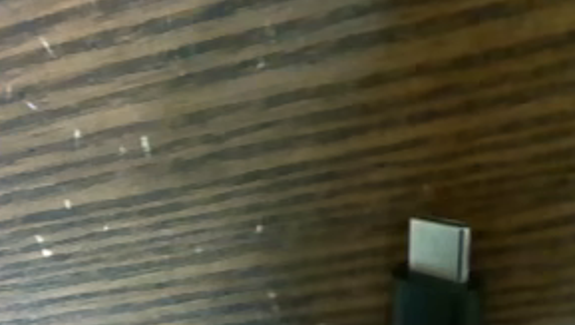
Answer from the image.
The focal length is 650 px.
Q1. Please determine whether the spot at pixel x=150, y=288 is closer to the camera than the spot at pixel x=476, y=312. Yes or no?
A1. No

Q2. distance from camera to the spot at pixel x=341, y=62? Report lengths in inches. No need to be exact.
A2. 3 inches, roughly.

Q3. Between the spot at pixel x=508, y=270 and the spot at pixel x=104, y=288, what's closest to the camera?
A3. Closer: the spot at pixel x=508, y=270

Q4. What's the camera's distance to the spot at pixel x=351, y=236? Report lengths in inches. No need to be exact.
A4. I'd estimate 3 inches.

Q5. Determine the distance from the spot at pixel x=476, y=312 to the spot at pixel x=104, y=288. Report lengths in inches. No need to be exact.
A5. Close to 2 inches.

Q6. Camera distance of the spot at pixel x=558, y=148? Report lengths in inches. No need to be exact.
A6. Approximately 3 inches.

